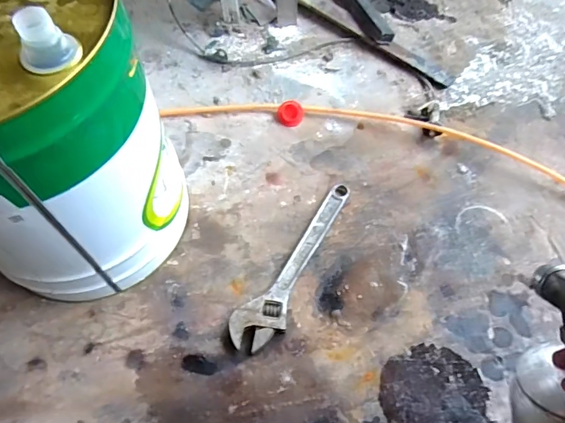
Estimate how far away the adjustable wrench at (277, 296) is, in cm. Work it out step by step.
Edge pixels: (349, 191), (231, 341)
Physical size across the line of sight ≈ 27.0 cm
Apparent size = √((349 - 231)² + (341 - 191)²) = 191 px
Focal length ≈ 440 px
Distance from the camera = focal length · physical size / apparent size = 440 · 27.0 / 191 = 62.2 cm
